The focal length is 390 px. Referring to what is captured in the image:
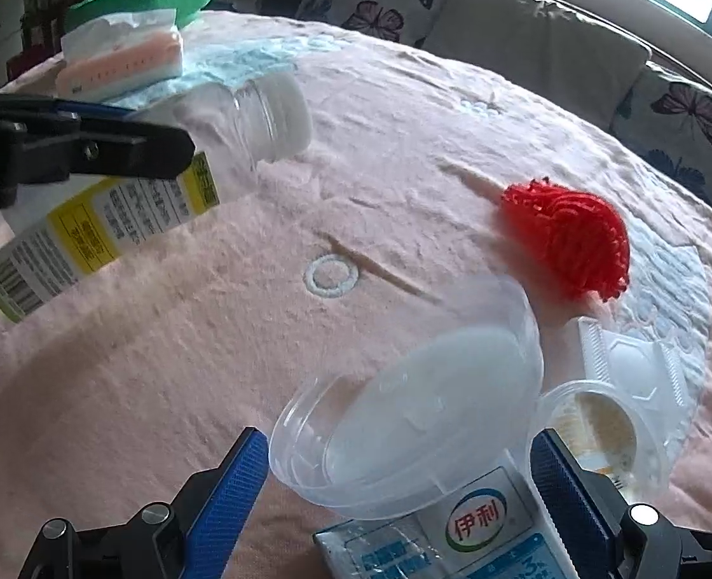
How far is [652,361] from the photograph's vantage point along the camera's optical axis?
0.151 metres

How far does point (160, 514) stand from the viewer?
6.8 centimetres

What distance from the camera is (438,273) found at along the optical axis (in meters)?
0.203

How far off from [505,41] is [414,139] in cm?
87.2

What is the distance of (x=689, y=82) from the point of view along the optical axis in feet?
2.089

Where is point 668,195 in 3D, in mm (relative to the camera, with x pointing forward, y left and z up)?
(326, -342, 118)

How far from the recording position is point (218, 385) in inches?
6.05

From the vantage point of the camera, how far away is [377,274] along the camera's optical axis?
0.199 metres

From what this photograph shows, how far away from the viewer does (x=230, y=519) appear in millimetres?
82

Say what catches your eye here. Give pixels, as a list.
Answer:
- red foam net (575,237)
- clear plastic lid (632,364)
- clear plastic bowl (416,422)
- small clear cup (606,434)

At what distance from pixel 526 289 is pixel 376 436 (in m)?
0.124

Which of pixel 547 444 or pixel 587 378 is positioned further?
pixel 587 378

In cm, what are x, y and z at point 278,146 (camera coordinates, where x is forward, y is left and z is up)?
(14.9, 3.2, 5.8)

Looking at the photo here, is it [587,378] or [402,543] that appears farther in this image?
[587,378]

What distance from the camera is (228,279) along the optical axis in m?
0.189

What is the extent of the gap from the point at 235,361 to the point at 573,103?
1.041 m

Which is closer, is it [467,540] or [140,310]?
[467,540]

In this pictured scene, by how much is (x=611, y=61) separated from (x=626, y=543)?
3.653 ft
